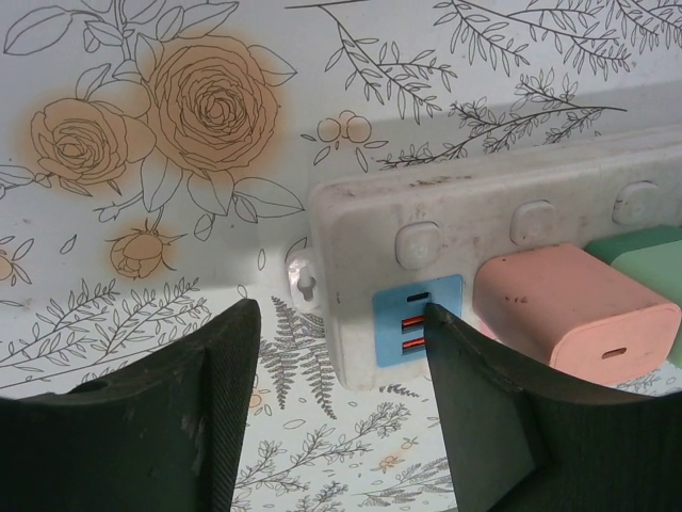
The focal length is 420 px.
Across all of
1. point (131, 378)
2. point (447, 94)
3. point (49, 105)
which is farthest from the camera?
point (447, 94)

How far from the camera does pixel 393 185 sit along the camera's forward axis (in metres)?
0.14

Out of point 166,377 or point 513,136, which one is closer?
point 166,377

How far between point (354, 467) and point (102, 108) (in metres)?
0.21

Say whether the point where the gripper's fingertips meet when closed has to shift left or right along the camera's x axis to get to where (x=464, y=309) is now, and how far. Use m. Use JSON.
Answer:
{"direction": "right", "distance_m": 0.045}

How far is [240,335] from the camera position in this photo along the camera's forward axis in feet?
0.40

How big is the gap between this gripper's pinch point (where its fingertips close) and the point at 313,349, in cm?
4.2

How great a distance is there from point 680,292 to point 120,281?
0.599 feet

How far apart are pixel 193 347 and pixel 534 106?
14.7cm

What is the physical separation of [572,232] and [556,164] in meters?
0.03

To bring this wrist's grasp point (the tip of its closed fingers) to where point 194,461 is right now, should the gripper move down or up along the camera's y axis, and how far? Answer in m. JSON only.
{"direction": "down", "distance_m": 0.024}

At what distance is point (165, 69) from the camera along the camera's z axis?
0.12 meters

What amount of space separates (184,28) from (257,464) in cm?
19.2

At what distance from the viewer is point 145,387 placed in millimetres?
72

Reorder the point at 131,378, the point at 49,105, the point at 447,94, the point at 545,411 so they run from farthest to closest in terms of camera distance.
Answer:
the point at 447,94 > the point at 49,105 > the point at 131,378 > the point at 545,411

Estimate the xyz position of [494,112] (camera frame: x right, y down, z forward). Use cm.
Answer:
(5.9, -5.4, 15.5)

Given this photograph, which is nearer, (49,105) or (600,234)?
(49,105)

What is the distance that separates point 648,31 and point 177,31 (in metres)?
0.17

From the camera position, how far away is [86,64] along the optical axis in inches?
4.68

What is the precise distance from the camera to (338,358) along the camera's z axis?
0.501 feet

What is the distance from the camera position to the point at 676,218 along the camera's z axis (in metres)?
0.16

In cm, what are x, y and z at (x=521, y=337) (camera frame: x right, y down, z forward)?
(5.5, 2.4, 12.4)

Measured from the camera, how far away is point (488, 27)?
140 millimetres

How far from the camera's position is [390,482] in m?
0.24

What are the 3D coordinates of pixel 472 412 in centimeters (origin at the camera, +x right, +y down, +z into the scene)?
(3.0, 3.4, 9.1)

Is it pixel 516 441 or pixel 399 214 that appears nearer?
pixel 516 441

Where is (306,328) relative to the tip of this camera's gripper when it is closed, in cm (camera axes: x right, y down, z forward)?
(-1.4, 1.1, 2.8)
